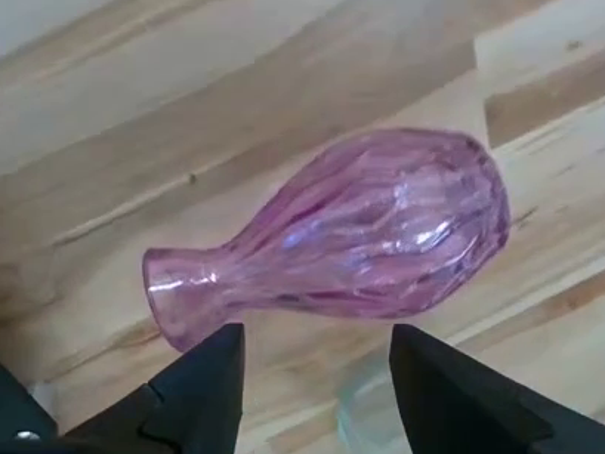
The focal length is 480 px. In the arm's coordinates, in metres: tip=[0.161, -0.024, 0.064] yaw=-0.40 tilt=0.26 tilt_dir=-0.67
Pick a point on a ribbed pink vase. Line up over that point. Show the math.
Ribbed pink vase: at (377, 229)
Spot straight below the gripper: (285, 280)
Offset right in the image ≈ 0.025 m
Offset up in the image ≈ 0.016 m
Image right, in the arm's axes = (cos(yaw), sin(yaw)) = (cos(-0.40), sin(-0.40)) = (0.921, -0.389)
Image up, in the arm's axes = (-sin(yaw), cos(yaw)) = (0.389, 0.921)
Move = offset right × image right + offset up × image up = 0.025 × (0.921, -0.389) + 0.016 × (0.389, 0.921) = (0.029, 0.005) m
New position = tip + move = (0.161, -0.024) + (0.029, 0.005) = (0.190, -0.019) m
Length of the move = √(0.029² + 0.005²) = 0.029 m
Lined up before moving (within 0.02 m)? 0.029 ≥ 0.02, so no
